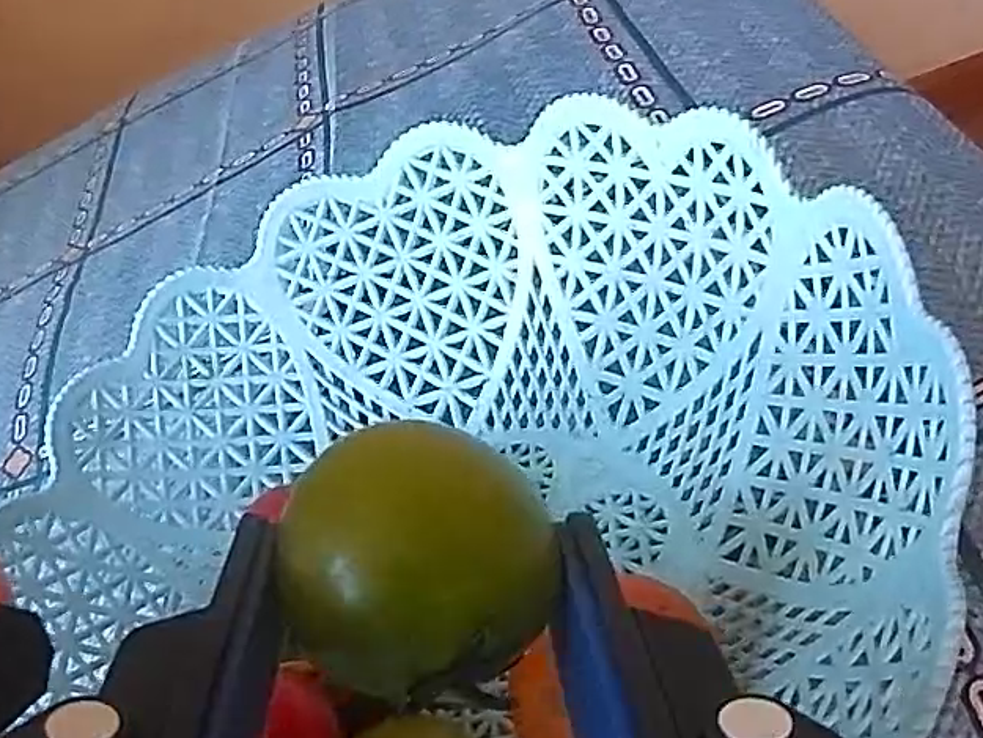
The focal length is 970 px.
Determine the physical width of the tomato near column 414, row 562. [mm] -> I'd estimate 33 mm.
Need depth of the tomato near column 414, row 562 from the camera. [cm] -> Maybe 10.5 cm.
